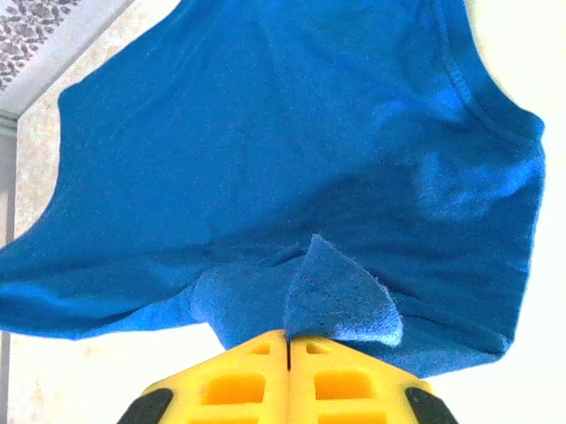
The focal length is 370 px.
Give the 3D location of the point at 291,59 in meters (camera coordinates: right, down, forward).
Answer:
(0.008, -0.150, 0.359)

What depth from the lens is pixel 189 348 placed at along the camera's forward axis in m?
0.39

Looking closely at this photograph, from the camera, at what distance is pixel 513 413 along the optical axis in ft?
0.74

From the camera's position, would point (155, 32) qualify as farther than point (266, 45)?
Yes

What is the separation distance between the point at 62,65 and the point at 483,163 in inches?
30.20

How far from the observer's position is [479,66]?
0.26m

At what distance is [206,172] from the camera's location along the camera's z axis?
0.41m

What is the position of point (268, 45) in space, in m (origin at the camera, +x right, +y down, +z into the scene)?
(-0.015, -0.174, 0.381)

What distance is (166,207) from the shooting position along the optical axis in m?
0.43

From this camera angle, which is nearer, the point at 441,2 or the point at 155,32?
the point at 441,2

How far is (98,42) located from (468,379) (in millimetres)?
705

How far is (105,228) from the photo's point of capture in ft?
1.60

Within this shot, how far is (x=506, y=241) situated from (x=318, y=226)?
14.0 cm

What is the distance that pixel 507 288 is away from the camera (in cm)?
22.8

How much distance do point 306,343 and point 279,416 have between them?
0.086 ft

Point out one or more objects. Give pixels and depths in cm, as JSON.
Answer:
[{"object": "t-shirt", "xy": [265, 153], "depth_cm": 36.4}]

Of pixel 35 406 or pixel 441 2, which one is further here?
pixel 35 406

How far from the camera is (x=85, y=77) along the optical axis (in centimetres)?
60.8
